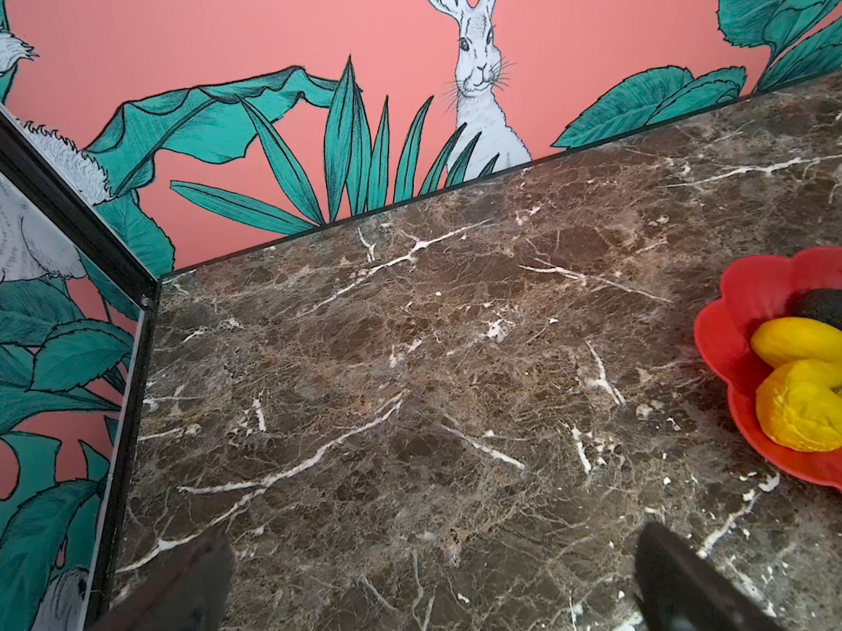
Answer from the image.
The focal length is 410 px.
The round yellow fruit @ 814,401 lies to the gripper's right.
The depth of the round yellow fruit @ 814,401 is 30.4 centimetres.
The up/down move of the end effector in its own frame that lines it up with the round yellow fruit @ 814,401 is 10.4 centimetres down.
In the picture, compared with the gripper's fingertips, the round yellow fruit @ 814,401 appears higher.
